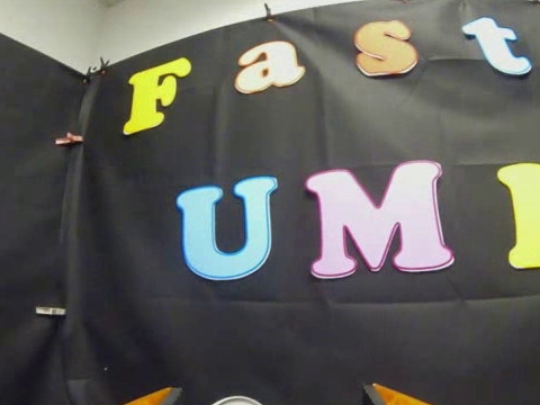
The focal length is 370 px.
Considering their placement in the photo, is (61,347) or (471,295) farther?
(61,347)

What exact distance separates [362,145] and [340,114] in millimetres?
151

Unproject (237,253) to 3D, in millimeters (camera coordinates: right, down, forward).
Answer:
(-88, 160, 1001)

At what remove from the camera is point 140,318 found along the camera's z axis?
1025 millimetres

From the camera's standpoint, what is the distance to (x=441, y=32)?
43.94 inches

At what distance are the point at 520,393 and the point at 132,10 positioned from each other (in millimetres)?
2791

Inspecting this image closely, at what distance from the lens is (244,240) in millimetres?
1010

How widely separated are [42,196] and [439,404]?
142.6 centimetres

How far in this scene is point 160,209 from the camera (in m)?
1.134

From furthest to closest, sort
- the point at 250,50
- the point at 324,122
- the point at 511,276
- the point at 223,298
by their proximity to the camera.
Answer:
the point at 250,50
the point at 324,122
the point at 223,298
the point at 511,276

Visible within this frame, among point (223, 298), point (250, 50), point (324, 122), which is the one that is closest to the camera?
point (223, 298)

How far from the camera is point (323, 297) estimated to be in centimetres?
88.9

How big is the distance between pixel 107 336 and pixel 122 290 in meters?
0.192

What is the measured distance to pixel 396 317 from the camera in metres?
0.818

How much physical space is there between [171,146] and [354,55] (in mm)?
736

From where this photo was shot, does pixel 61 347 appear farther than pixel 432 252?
Yes

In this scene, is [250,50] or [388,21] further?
[250,50]

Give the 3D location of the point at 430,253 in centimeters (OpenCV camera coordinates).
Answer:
(39.8, 13.8, 84.7)

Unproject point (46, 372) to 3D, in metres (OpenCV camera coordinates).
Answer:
(-0.752, 0.618, 0.933)

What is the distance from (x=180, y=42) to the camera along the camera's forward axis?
1510 mm

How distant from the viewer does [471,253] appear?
81.7 centimetres

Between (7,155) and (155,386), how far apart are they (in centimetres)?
99.8

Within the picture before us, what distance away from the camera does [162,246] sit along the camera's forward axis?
108.1cm
